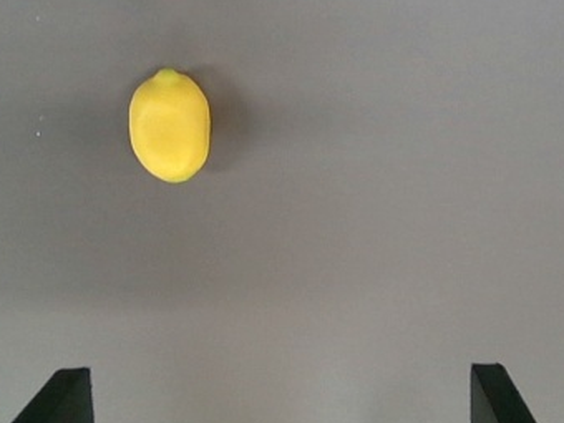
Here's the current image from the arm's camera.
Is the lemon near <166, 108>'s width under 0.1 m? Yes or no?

yes

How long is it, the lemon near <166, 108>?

0.088 m

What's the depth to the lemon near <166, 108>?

0.480 m

